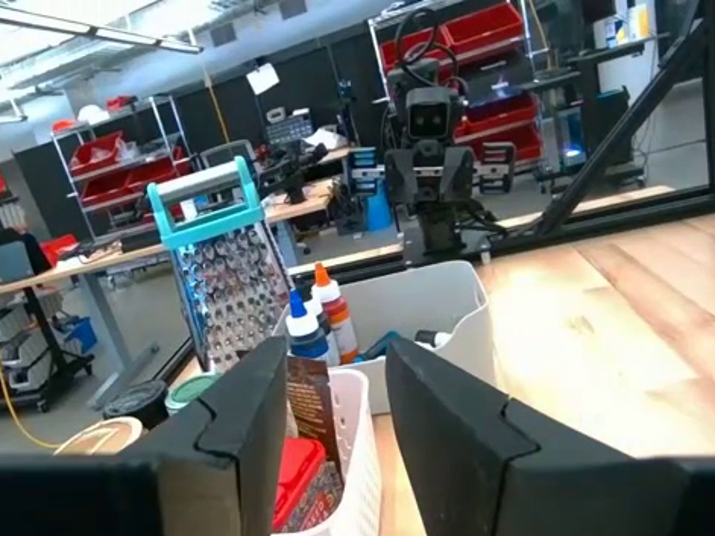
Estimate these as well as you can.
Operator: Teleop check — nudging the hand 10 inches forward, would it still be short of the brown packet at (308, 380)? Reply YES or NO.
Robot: NO
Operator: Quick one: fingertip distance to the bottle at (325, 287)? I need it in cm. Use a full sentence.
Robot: The bottle at (325, 287) is located 39.5 centimeters from the end effector's fingertips.
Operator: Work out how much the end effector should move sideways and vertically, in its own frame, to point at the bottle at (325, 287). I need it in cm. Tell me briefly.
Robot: Go 2.1 centimeters right and 12.6 centimeters down.
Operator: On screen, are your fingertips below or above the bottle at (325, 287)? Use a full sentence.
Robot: In the image, the fingertips are below the bottle at (325, 287).
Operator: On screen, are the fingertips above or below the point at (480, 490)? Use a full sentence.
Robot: In the picture, the fingertips are above the point at (480, 490).
